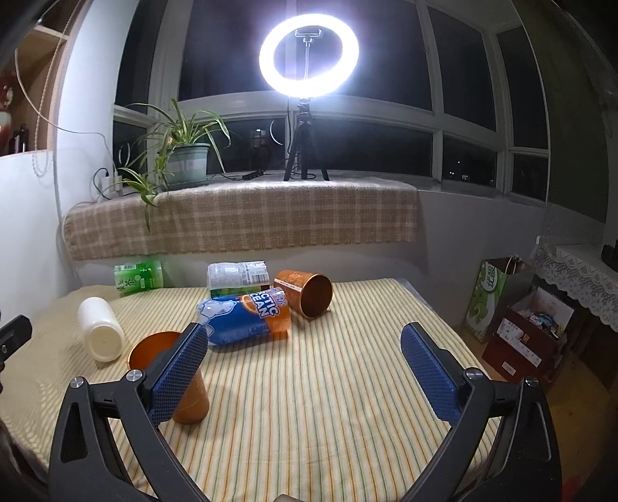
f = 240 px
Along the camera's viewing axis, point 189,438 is 16.5 centimetres out.
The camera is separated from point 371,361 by 28.1 centimetres.
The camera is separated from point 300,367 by 27.7 centimetres.
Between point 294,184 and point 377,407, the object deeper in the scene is point 294,184.
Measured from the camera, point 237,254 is 49.5 centimetres away.
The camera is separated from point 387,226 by 50.8 centimetres.
